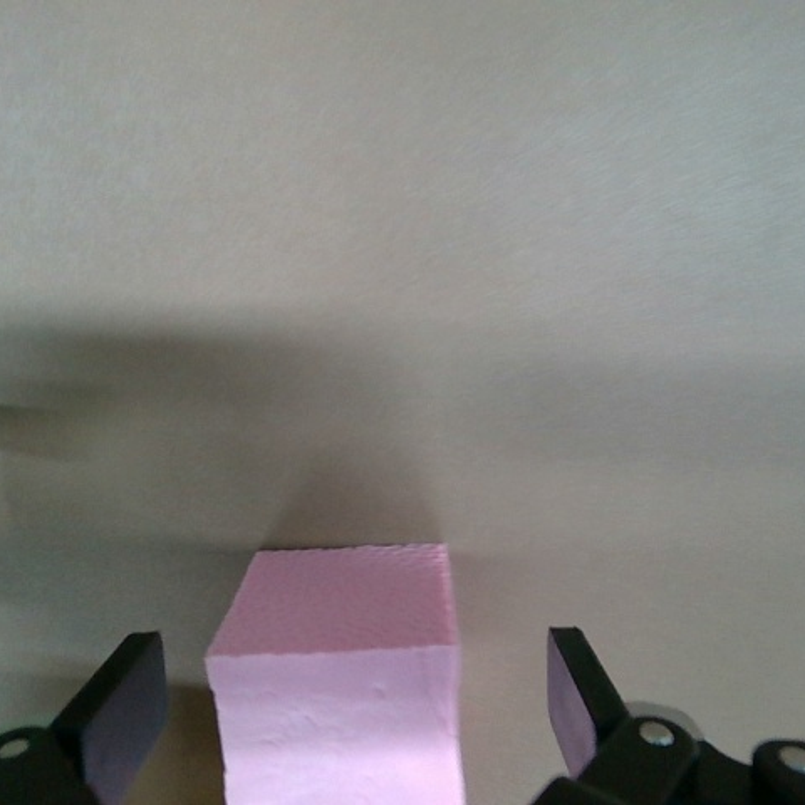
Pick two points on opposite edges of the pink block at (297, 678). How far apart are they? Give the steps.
Actual size ≈ 5.7 cm
Opposite edges: (211, 682), (459, 673)
Size in pixels = sqrt((459 - 211)^2 + (682 - 673)^2) = 248 px
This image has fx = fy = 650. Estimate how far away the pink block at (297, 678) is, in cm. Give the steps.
Depth = focal length * actual size / size in pixels = 650 * 5.7 / 248 = 14.9 cm
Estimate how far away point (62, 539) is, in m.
0.21
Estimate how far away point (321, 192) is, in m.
0.19
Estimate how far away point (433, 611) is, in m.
0.16
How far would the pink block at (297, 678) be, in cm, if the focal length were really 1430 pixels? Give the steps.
Depth = focal length * actual size / size in pixels = 1430 * 5.7 / 248 = 32.9 cm
